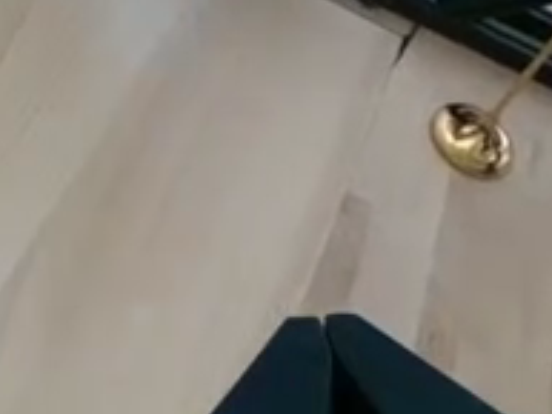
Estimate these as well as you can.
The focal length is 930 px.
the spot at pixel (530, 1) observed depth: 28.9 inches
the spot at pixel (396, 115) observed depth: 27.1 inches
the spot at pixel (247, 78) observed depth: 17.4 inches
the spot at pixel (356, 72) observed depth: 18.6 inches
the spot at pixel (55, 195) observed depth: 14.4 inches
